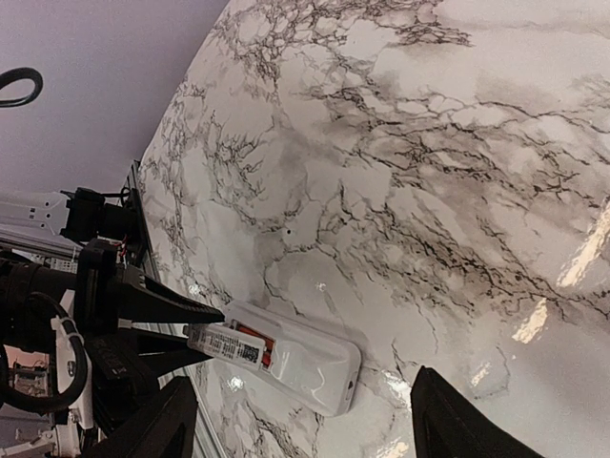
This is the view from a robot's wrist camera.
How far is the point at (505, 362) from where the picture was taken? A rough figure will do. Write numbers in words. Thirteen centimetres
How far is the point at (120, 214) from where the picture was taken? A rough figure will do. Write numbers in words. Fifty-two centimetres
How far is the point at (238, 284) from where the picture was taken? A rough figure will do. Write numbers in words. Twenty-nine centimetres
